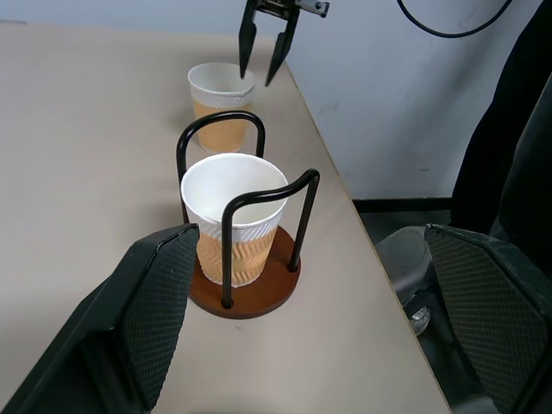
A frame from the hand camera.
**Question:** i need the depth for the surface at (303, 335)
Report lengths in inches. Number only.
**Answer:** 10

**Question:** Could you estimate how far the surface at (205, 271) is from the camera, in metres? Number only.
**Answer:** 0.28

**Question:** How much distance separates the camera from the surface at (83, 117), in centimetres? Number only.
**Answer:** 42

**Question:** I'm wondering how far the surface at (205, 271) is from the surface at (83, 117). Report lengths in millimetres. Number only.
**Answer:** 283

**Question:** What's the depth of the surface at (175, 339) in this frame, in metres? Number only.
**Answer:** 0.08

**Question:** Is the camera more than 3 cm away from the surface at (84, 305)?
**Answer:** Yes

